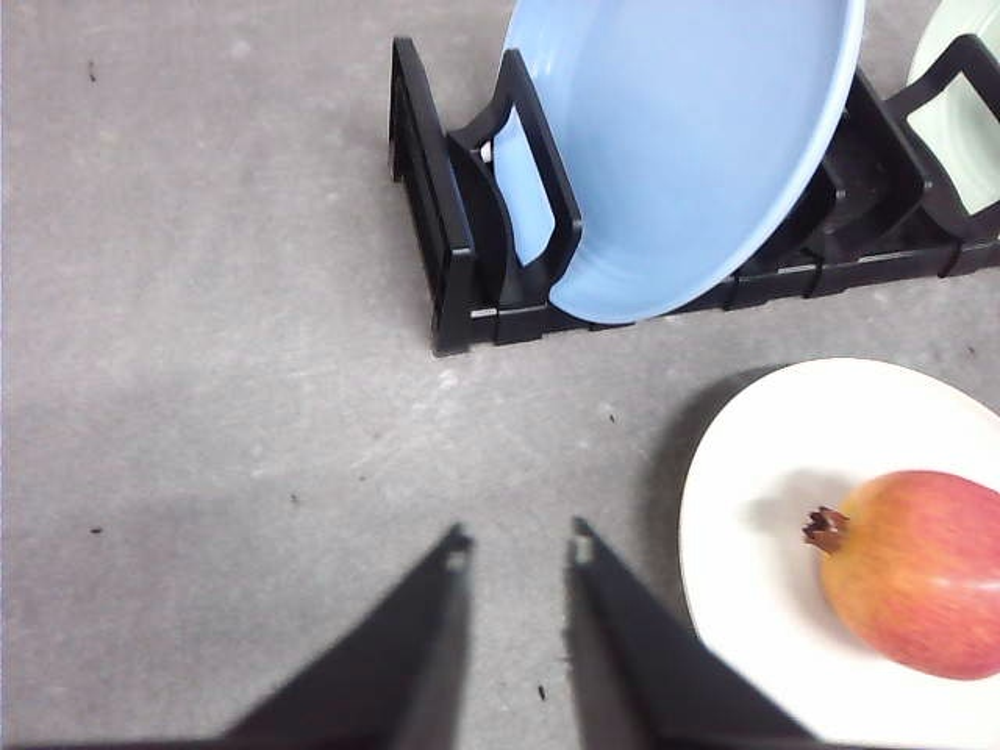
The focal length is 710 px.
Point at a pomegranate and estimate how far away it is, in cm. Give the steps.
Location: (911, 542)
Opposite edges: (901, 472), (901, 663)
Span in the image = 663 − 472 = 191 px
Actual span ≈ 7.2 cm
Depth = focal length × actual span / span in the image = 710 × 7.2 / 191 = 26.8 cm
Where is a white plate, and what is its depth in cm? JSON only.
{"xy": [960, 128], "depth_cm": 42.2}
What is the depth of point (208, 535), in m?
0.282
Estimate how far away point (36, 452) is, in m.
0.285
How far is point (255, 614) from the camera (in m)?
0.272
